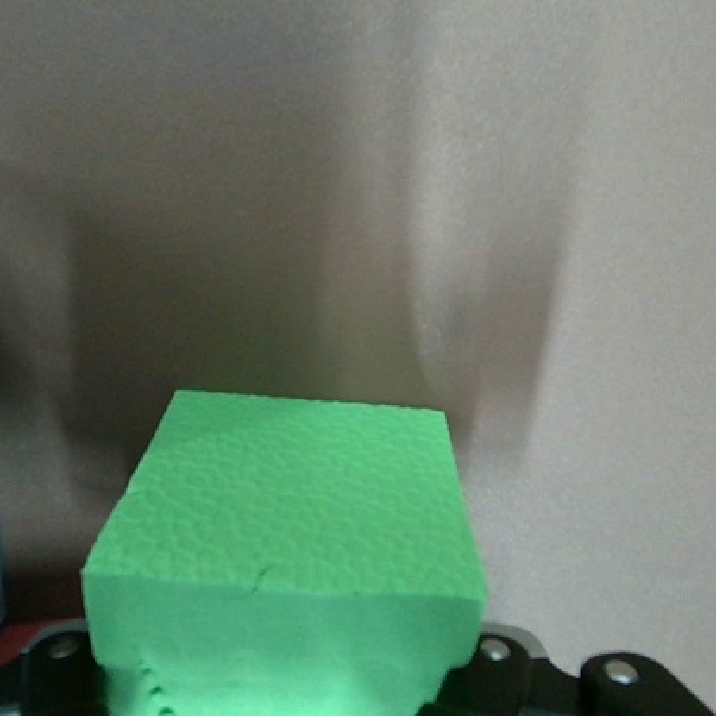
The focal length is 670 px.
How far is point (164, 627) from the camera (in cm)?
9.9
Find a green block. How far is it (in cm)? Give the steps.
Position in the image: (285, 584)
Edges: (83, 577), (483, 577)
Size in the image = 483 − 83 = 400 px
Actual size ≈ 5.9 cm
Distance from the camera = focal length × actual size / size in the image = 670 × 5.9 / 400 = 9.9 cm
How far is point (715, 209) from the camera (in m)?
0.14
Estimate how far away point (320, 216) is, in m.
0.14
